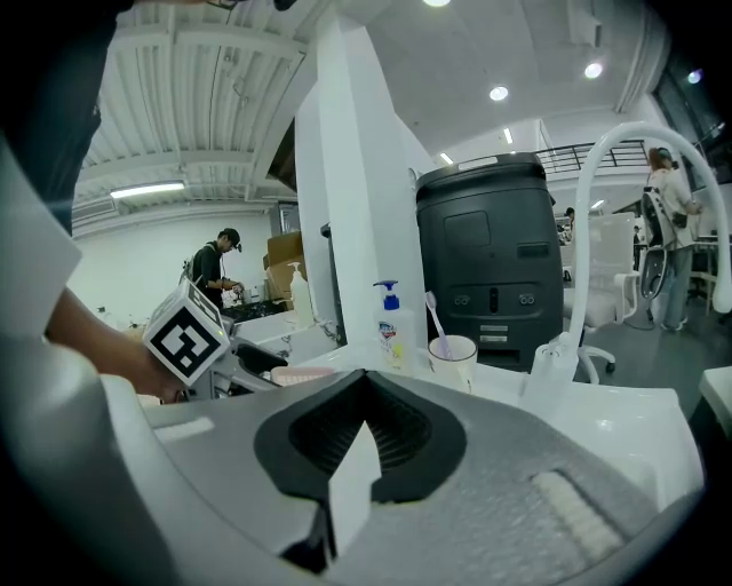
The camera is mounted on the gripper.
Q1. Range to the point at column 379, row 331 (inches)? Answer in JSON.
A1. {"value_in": 13.4}

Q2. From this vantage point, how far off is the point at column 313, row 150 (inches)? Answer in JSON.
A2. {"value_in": 42.7}

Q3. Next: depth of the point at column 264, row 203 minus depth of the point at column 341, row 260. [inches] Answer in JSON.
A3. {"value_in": 94.7}

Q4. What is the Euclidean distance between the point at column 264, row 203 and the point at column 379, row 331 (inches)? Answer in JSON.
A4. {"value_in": 149.6}

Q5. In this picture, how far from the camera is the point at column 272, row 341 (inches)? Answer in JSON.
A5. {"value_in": 21.7}

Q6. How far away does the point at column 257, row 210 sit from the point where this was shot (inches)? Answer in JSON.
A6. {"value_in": 118.7}

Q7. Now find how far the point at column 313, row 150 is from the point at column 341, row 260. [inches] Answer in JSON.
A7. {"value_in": 44.7}

